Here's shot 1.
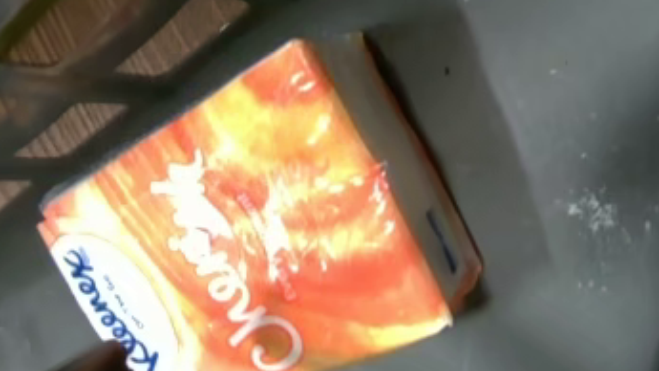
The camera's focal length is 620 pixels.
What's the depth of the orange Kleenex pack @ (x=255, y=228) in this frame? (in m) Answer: about 0.098 m
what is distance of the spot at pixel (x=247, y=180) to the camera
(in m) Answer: about 0.097 m
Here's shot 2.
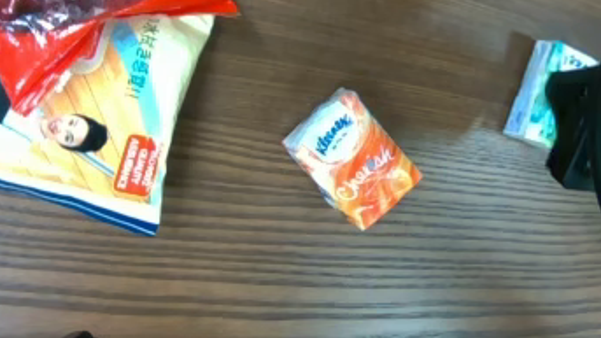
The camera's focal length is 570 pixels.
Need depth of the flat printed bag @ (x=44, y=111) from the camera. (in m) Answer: about 0.264 m
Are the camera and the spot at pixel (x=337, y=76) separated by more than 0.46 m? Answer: nope
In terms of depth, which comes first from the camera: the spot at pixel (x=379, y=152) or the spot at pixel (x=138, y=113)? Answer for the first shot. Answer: the spot at pixel (x=379, y=152)
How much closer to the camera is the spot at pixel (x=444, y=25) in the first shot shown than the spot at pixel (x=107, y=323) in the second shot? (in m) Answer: 0.225 m
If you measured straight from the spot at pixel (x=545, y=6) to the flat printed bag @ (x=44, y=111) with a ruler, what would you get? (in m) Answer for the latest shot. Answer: about 0.327 m
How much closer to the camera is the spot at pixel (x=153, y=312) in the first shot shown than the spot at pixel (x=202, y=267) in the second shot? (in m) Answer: 0.237 m
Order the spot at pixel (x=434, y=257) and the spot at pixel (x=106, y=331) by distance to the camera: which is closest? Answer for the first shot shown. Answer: the spot at pixel (x=434, y=257)
